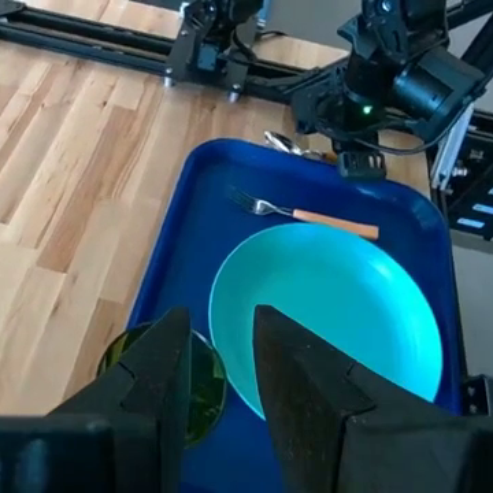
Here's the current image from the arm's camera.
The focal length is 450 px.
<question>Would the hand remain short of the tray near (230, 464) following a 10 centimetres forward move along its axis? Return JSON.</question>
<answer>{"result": true}</answer>
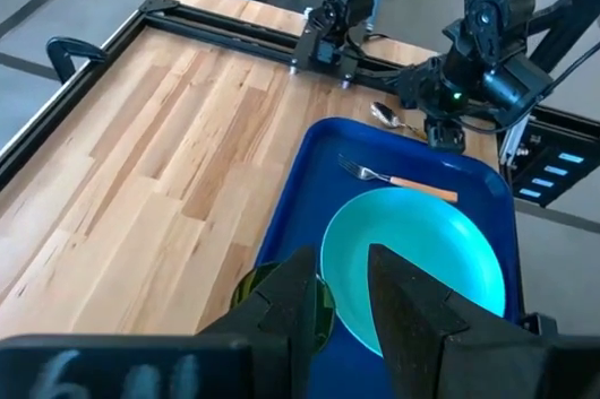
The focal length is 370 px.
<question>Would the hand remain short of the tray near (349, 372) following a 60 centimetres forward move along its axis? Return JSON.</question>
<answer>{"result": false}</answer>
